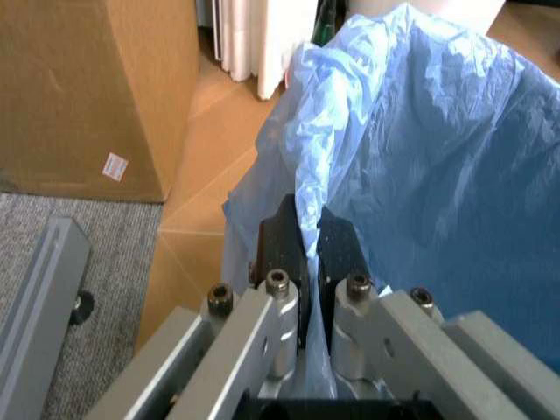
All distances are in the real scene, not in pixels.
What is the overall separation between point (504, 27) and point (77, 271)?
4.340 feet

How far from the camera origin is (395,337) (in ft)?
0.23

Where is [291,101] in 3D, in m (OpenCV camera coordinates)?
(0.007, -0.043, 0.145)

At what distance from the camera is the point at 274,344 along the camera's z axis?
0.09 meters

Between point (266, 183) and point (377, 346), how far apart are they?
9.3 cm

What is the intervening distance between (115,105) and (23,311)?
213mm

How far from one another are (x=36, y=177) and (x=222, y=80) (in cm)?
39.4

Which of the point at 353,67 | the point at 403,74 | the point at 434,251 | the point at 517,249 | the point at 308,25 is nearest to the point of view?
the point at 353,67

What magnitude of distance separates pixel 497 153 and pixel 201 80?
62.4 cm

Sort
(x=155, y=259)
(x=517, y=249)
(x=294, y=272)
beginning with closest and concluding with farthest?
(x=294, y=272) < (x=517, y=249) < (x=155, y=259)

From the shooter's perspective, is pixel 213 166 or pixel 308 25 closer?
pixel 213 166

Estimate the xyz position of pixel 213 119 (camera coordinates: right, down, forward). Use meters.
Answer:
(-0.141, -0.155, 0.625)

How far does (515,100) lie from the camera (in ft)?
0.55

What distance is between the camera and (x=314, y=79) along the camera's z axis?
13.2 centimetres

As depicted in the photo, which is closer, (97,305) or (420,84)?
(420,84)

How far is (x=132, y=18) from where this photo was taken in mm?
343

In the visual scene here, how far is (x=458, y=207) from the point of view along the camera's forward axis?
20.8 cm

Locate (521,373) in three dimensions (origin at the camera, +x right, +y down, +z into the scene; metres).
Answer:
(0.054, 0.027, 0.063)

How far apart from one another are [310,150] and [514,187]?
16.0 centimetres

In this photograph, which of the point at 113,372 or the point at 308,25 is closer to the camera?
the point at 113,372

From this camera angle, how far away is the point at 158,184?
47.7 centimetres

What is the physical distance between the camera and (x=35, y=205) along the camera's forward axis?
0.49m

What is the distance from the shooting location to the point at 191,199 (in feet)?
1.74
